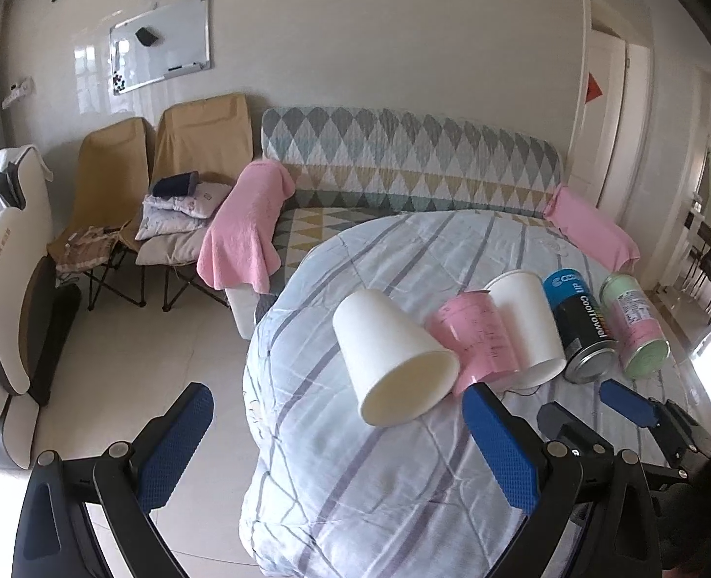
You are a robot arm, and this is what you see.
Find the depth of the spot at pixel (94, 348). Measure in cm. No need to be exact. 99 cm
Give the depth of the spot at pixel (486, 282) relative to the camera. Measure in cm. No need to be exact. 33 cm
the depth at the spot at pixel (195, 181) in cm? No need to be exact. 108 cm
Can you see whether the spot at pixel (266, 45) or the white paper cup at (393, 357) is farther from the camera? the spot at pixel (266, 45)
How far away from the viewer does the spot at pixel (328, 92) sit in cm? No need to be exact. 116 cm
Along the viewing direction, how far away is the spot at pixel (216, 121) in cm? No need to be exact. 110 cm
